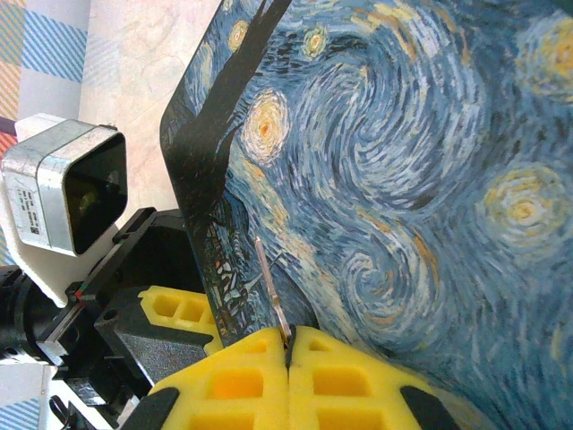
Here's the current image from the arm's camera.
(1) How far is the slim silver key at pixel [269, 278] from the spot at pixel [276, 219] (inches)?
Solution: 0.7 in.
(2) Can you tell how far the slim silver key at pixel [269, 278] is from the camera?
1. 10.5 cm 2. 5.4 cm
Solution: 1.
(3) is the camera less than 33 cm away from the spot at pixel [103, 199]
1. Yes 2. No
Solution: 1.
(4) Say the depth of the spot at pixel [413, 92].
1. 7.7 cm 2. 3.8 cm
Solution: 1.
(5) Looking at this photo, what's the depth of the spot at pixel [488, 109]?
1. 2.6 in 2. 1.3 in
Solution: 1.
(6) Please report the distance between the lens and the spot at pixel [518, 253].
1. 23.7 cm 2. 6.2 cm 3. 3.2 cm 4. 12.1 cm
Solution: 2.
